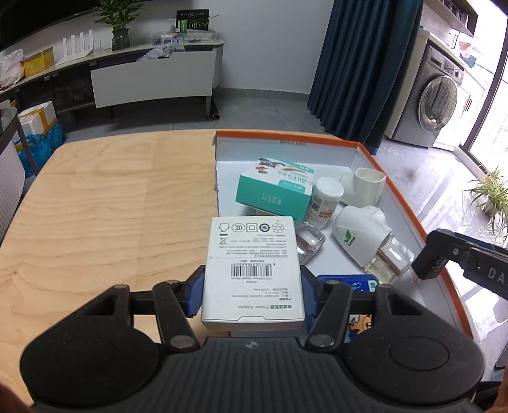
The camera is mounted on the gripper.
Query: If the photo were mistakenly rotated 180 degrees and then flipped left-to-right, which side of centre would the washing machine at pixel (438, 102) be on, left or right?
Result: right
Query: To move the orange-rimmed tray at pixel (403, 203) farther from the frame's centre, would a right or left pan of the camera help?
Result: left
